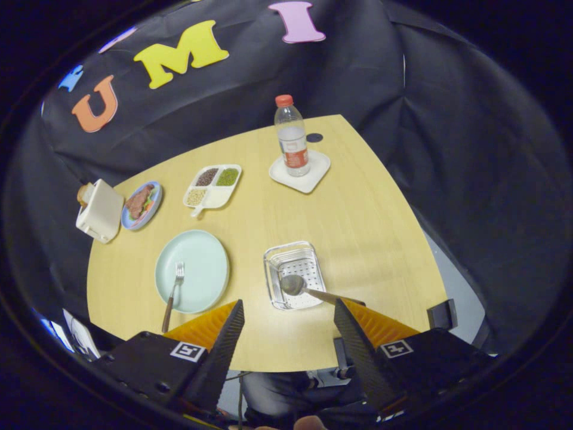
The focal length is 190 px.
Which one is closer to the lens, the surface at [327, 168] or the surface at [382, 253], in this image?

the surface at [382, 253]

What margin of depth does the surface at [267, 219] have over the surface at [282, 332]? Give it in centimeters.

about 14.2 centimeters

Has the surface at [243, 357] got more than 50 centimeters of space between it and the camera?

no

